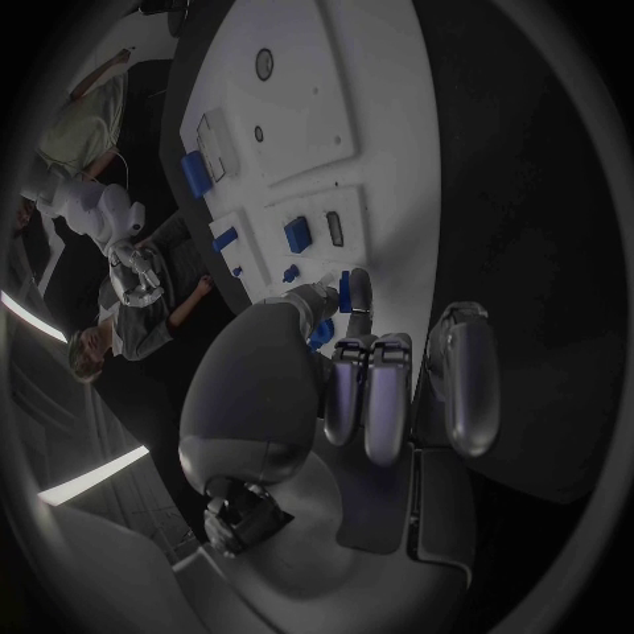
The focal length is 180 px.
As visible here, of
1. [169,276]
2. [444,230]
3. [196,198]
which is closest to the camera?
[444,230]

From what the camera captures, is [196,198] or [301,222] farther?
[196,198]

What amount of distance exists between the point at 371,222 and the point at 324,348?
0.192 m

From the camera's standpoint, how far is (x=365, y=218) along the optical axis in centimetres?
11.9

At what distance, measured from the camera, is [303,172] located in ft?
0.433

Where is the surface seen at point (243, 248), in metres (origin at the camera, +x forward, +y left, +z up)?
(0.254, 0.115, 0.084)

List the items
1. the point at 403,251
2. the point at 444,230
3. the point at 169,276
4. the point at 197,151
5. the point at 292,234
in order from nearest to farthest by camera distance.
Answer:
the point at 444,230 < the point at 403,251 < the point at 292,234 < the point at 197,151 < the point at 169,276

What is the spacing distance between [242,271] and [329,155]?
0.836 feet

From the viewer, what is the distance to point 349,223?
0.408ft

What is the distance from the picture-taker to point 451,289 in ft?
0.362

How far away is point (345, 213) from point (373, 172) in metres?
0.031

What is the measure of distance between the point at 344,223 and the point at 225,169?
153mm

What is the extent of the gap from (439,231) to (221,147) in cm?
22.5

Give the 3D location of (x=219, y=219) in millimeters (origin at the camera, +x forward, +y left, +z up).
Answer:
(257, 166, 131)

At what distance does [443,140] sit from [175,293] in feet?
3.442

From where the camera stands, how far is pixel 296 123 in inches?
3.92

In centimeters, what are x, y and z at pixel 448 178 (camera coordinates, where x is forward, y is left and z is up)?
(7.5, -7.5, 6.4)

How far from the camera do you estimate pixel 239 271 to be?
30.2 cm

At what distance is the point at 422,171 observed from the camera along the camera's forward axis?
3.12 inches

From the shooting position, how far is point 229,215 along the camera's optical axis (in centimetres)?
23.0

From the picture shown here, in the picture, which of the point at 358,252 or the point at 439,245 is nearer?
the point at 439,245

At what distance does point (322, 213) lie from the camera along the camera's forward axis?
0.135m

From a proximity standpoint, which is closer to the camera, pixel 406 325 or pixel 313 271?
pixel 406 325
